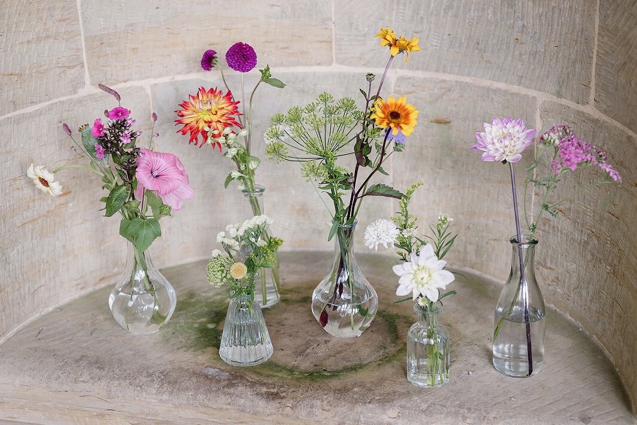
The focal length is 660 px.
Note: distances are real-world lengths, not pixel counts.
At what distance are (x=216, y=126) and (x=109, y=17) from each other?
1.25 ft

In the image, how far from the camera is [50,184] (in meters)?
1.26

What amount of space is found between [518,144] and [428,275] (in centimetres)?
28

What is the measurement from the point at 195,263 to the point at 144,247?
1.52ft

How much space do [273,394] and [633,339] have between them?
0.62 m

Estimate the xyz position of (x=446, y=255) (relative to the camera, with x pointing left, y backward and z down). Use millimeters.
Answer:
(-316, -1638, 106)

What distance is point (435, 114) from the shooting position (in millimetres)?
1534

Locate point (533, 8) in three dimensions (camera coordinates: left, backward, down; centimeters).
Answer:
(-43, -132, -40)

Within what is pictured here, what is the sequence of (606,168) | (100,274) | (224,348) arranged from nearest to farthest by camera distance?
(606,168) < (224,348) < (100,274)

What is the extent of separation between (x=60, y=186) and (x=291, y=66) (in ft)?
2.03

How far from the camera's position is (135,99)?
153 centimetres

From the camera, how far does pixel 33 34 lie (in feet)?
4.34

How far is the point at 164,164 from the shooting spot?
1.27m

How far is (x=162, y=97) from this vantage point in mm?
1562

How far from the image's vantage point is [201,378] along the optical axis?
1.23 metres

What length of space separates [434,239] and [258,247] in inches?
21.6

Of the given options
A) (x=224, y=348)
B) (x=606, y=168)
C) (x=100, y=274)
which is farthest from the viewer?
(x=100, y=274)

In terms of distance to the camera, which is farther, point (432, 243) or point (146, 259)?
point (432, 243)

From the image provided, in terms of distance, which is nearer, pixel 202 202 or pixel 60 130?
pixel 60 130

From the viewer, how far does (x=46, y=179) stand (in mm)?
1271

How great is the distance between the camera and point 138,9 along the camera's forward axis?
149 centimetres

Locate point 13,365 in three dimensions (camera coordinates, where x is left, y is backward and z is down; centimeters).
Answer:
(59, -129, 30)
